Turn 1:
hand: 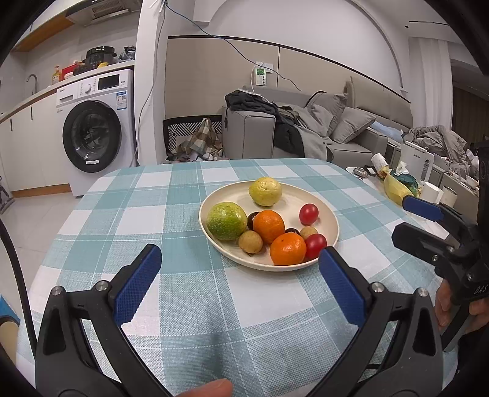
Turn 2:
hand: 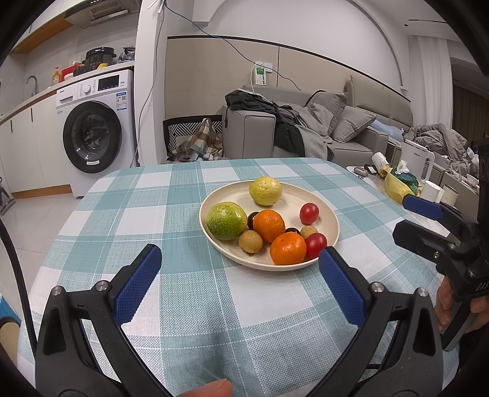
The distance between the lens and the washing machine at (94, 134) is 1042 mm.
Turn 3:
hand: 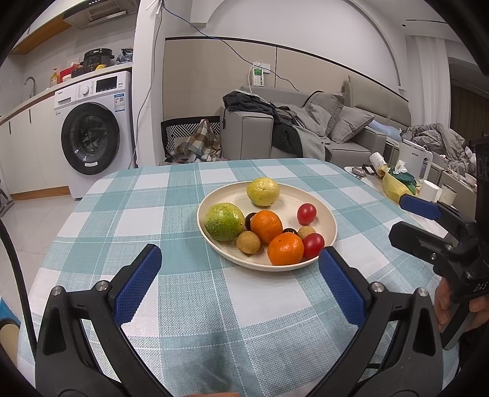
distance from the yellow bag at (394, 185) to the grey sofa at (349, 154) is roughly 793 mm
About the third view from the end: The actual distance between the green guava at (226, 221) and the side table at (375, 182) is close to 797 mm.
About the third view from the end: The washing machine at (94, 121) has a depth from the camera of 997 mm.
